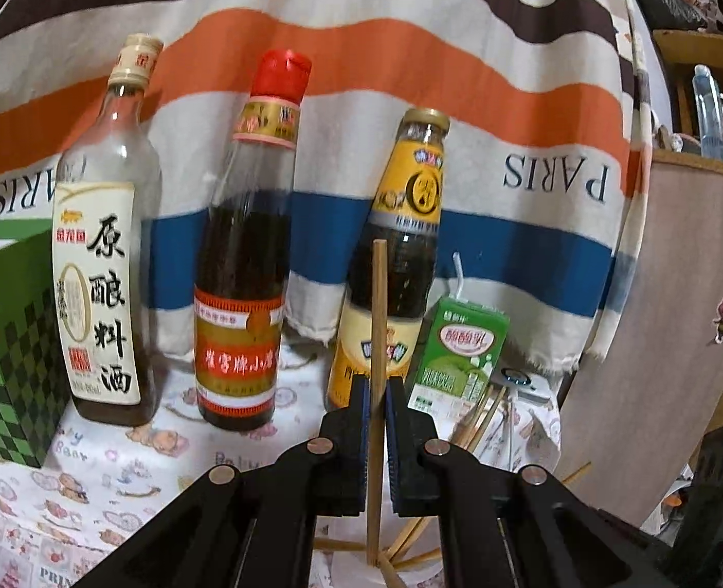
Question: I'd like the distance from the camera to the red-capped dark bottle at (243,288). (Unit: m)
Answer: 0.179 m

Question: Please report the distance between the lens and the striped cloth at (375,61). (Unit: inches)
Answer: 7.0 in

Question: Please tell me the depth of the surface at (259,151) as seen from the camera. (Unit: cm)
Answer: 16.7 cm

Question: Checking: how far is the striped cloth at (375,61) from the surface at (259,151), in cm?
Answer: 10.5 cm

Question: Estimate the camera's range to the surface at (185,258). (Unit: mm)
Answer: 183 mm

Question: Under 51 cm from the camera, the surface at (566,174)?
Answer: Yes

